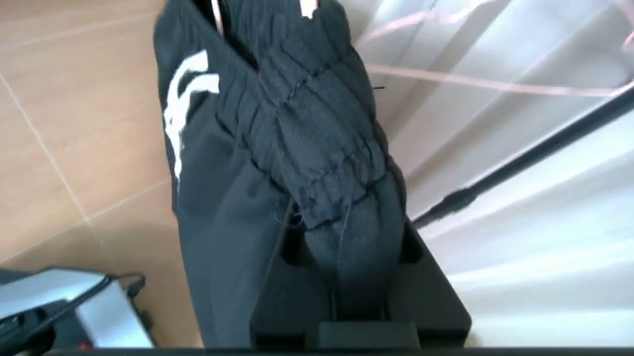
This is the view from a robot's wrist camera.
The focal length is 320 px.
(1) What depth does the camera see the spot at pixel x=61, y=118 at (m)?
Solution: 1.194 m.
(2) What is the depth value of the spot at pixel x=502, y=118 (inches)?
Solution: 25.2 in.
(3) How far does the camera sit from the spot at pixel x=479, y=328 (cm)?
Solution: 108.6 cm.
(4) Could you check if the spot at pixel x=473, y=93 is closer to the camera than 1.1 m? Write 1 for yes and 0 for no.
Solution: 1
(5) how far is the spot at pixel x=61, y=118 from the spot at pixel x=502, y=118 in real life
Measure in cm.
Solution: 146.8 cm.
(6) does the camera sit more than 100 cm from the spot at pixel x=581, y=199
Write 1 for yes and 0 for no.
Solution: 0
